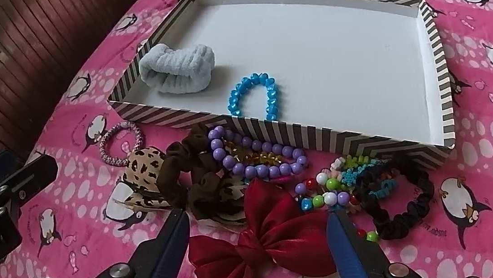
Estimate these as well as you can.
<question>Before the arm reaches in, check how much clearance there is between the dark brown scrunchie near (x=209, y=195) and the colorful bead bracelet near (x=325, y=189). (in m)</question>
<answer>0.041 m</answer>
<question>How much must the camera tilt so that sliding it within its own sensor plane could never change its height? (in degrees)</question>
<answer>34°</answer>
